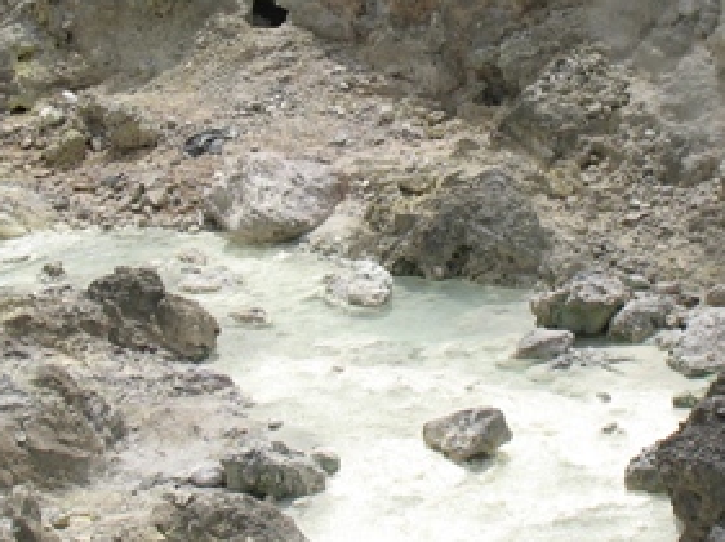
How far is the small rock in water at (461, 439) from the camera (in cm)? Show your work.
Edge pixels: (426, 446), (506, 419)
Real size ≈ 33.0 cm
Size in the image = √((506 − 426)² + (446 − 419)²) = 84 px
Focal length ≈ 1910 px
Depth = focal length × real size ÷ size in the image = 1910 × 33.0 ÷ 84 = 750.4 cm
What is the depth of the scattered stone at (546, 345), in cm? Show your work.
Edge pixels: (517, 342), (573, 349)
Real size ≈ 25.4 cm
Size in the image = √((573 − 517)² + (349 − 342)²) = 56 px
Depth = focal length × real size ÷ size in the image = 1910 × 25.4 ÷ 56 = 866.3 cm
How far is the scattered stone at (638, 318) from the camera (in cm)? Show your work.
Edge pixels: (608, 337), (673, 298)
Real size ≈ 34.8 cm
Size in the image = √((673 − 608)² + (337 − 298)²) = 76 px
Depth = focal length × real size ÷ size in the image = 1910 × 34.8 ÷ 76 = 874.6 cm
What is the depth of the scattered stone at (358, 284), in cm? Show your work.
Edge pixels: (322, 284), (394, 284)
Real size ≈ 36.5 cm
Size in the image = 394 − 322 = 72 px
Depth = focal length × real size ÷ size in the image = 1910 × 36.5 ÷ 72 = 968.3 cm
